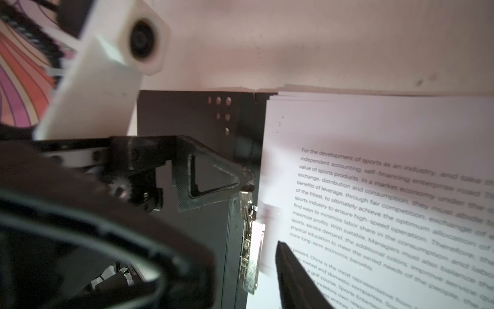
Prompt: fingertips to the metal spine clip located at 254,229 under 6 cm? Write 1 for yes and 0 for no.
Response: 0

Prompt: Tell me whether the paper located at 376,183 is left or right of the end effector.
Response: Pretty sure it's right.

Prompt: on the wrist cam picture how far up or down is the paper located at 376,183 from where the fingers aim
No need to be exact.
Response: Go 2 cm up.

Prompt: Would moving the gripper 5.3 cm in its pointing direction leave it still before the paper located at 376,183? Write 1 for yes and 0 for no.
Response: 0

